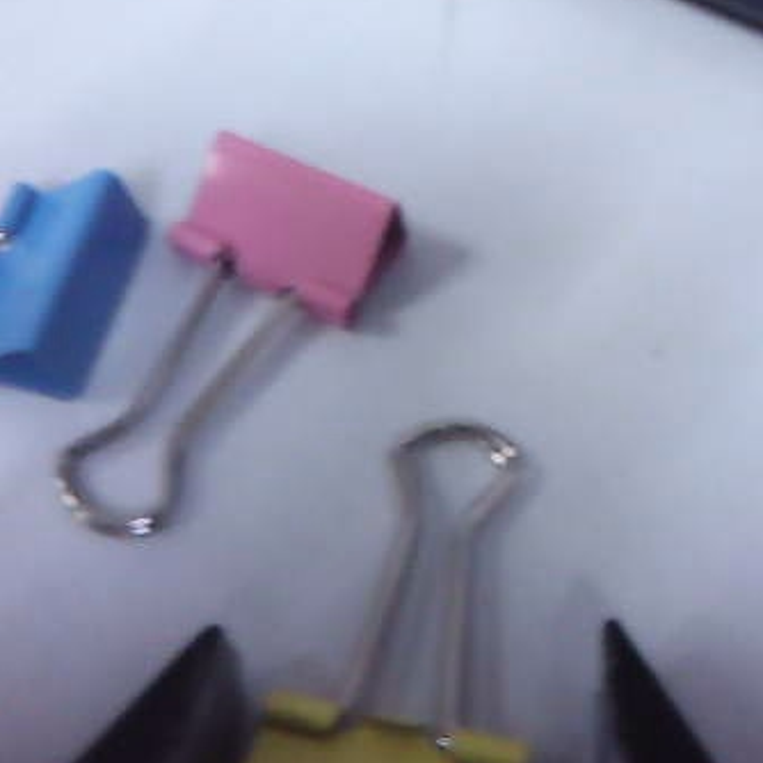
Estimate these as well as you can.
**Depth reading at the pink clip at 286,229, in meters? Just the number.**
0.128

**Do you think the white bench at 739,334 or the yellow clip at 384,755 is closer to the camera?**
yellow clip

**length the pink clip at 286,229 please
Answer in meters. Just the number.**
0.025

